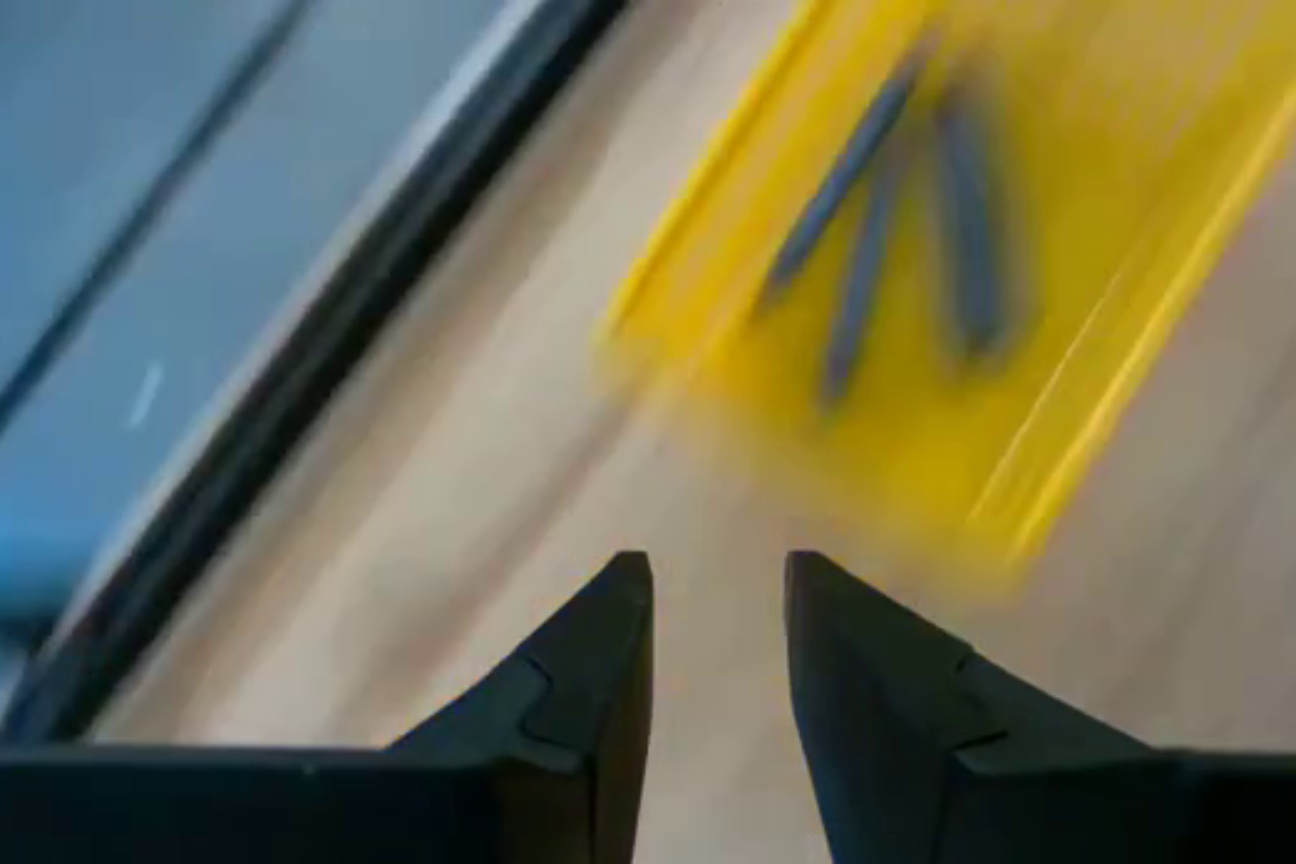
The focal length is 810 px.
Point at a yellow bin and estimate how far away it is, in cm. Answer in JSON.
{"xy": [1153, 90], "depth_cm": 22.4}
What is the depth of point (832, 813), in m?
0.087
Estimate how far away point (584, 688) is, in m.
0.067
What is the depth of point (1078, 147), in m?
0.228
